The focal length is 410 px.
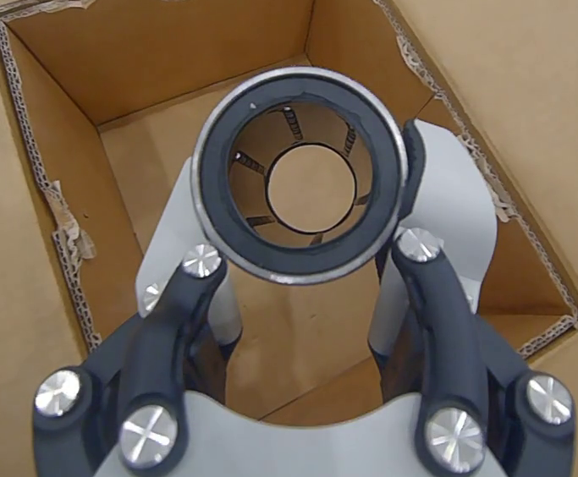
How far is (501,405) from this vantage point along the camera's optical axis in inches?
2.97

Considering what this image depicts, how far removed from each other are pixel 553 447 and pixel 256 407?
0.301 m

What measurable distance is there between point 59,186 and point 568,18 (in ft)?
0.961

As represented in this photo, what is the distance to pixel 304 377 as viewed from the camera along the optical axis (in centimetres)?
34.8

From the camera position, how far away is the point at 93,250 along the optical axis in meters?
0.223

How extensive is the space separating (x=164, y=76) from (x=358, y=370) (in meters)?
0.290

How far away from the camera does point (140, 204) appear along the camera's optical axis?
35.8cm

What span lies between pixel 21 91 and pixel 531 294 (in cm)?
31.4

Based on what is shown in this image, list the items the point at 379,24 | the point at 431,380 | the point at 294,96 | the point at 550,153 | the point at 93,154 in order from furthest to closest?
the point at 93,154 → the point at 379,24 → the point at 550,153 → the point at 294,96 → the point at 431,380

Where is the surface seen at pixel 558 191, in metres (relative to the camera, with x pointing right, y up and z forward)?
(0.145, 0.024, 0.206)

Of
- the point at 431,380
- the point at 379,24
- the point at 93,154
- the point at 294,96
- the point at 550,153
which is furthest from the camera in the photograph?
the point at 93,154

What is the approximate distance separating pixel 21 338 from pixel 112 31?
199 mm

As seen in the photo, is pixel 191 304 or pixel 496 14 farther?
pixel 496 14

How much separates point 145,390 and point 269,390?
29.0 cm

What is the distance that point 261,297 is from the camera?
355 mm

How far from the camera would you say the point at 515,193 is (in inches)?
8.50

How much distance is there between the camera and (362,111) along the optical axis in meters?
0.099

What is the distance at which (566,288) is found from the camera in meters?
0.214

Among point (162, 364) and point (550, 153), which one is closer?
point (162, 364)

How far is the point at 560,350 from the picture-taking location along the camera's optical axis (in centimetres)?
20.4

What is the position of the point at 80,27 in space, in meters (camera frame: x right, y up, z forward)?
(-0.139, 0.137, 0.249)

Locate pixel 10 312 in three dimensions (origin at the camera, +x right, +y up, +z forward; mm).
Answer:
(-125, -32, 193)

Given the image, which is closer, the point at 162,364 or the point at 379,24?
the point at 162,364
